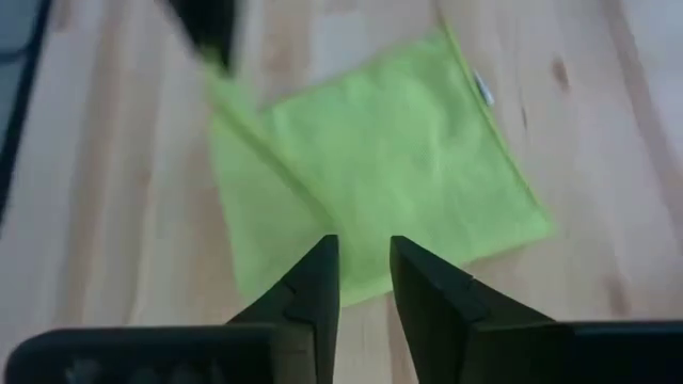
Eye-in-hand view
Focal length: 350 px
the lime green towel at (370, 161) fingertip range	13.7 cm
